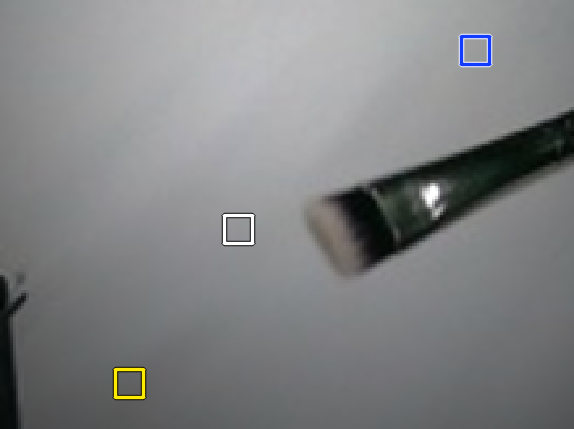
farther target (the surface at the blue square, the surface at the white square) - the surface at the blue square
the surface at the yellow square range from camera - 0.257 metres
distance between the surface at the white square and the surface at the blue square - 0.123 metres
